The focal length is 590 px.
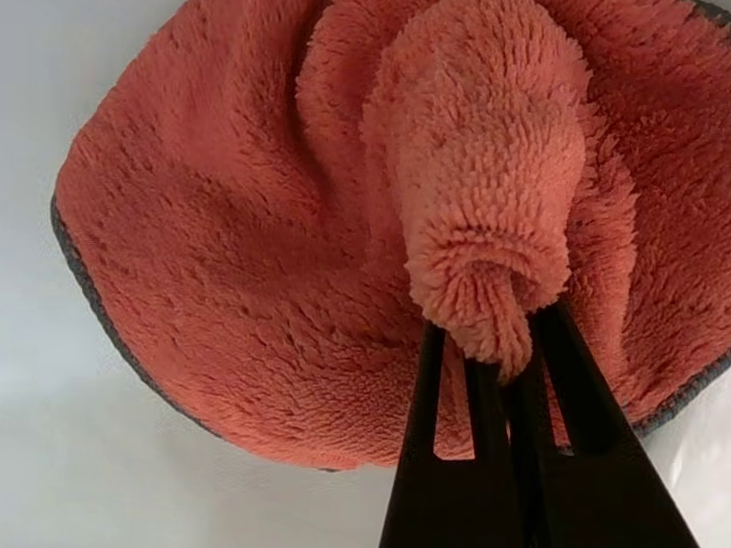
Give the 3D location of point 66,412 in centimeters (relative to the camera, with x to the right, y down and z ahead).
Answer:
(-8.6, 4.1, 18.4)

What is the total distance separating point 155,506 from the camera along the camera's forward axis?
0.669ft

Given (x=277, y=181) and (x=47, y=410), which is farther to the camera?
(x=47, y=410)

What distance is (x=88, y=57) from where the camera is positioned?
137 millimetres

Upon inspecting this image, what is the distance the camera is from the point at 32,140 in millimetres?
147

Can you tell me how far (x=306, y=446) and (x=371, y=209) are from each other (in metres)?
0.061

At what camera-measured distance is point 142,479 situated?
198 mm

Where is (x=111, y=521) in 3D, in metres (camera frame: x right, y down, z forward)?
(-0.084, 0.083, 0.206)

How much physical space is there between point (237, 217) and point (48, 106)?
0.047m

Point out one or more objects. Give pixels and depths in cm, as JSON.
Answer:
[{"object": "small orange-red fluffy microfibre towel", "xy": [338, 241], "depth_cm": 14.1}]

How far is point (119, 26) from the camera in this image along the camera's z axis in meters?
0.133

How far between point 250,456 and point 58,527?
6.8cm

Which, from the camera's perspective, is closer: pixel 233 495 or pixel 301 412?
pixel 301 412

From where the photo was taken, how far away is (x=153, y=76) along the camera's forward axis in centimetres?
13.8

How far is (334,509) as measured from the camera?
20.9 centimetres

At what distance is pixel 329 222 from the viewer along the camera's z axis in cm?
14.1

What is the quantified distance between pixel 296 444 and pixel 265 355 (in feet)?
0.080
